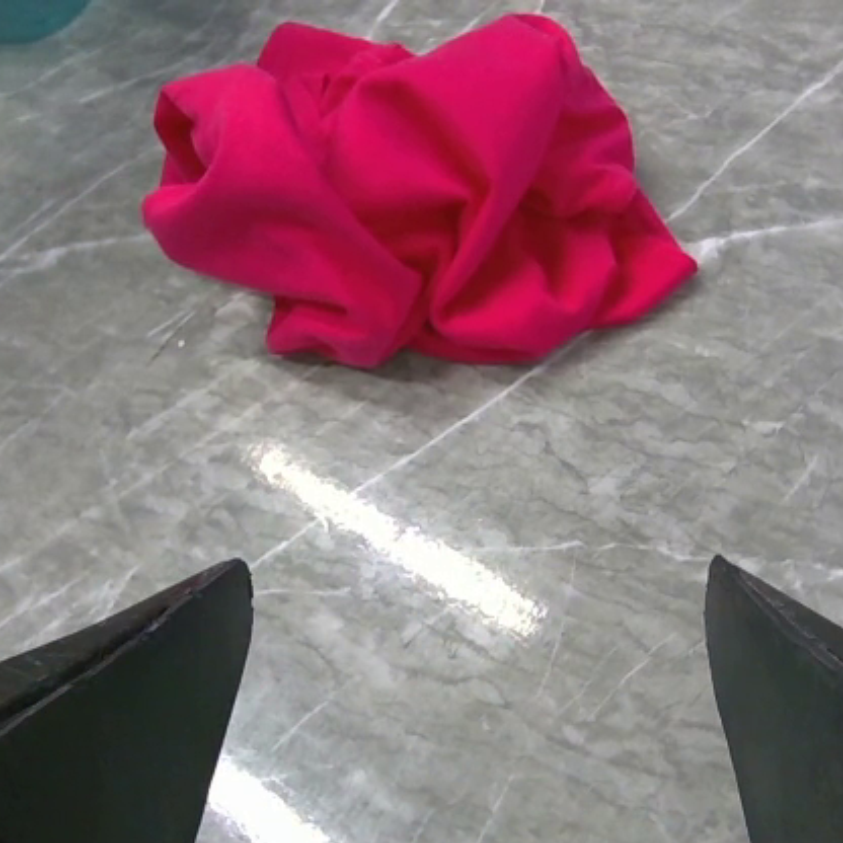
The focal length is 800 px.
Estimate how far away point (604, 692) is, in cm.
32.6
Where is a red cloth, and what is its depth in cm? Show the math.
Pixel: (442, 203)
Edges: (146, 199), (636, 186)
Apparent size = √((636 - 146)² + (199 - 186)²) = 490 px
Actual size ≈ 22.4 cm
Depth = focal length × actual size / apparent size = 800 × 22.4 / 490 = 36.6 cm
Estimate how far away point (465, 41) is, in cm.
35.4
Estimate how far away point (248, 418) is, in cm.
40.6
